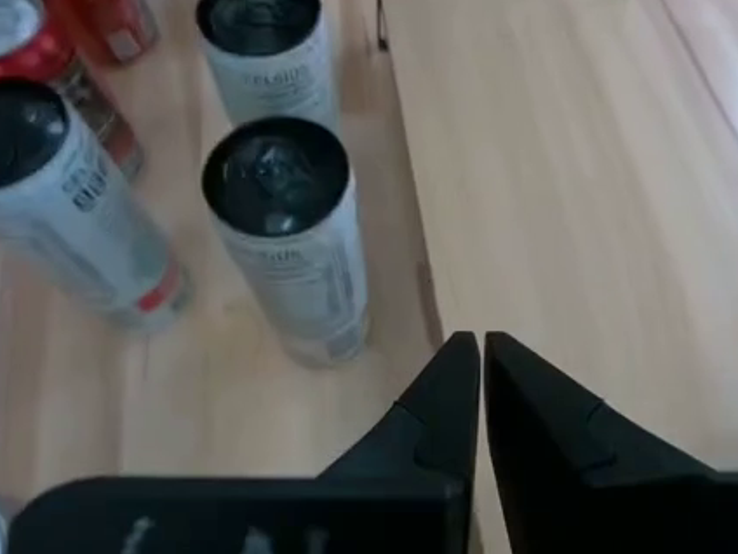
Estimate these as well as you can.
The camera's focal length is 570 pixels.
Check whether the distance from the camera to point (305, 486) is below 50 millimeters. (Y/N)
Y.
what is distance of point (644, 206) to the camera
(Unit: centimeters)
Around 32.9 centimeters.
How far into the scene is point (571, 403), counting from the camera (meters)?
The depth is 0.072 meters.
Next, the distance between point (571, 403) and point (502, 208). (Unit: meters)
About 0.271 meters apart.
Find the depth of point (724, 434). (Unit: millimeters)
Maybe 271 millimeters.
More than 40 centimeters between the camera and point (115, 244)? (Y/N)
N.
